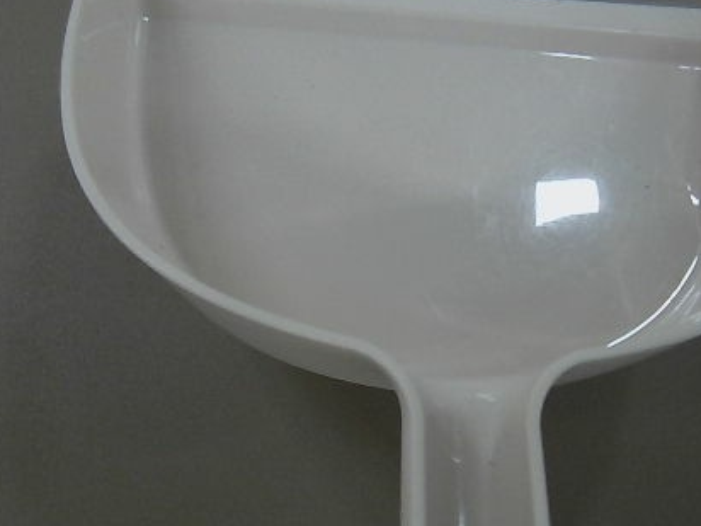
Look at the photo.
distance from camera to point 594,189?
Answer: ~25.9 centimetres
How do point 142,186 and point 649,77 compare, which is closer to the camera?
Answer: point 142,186
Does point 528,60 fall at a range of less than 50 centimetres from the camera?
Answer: yes
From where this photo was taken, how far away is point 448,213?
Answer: ~25.8 centimetres
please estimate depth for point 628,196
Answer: ~25.6 centimetres
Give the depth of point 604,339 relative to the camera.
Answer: ~22.8 centimetres
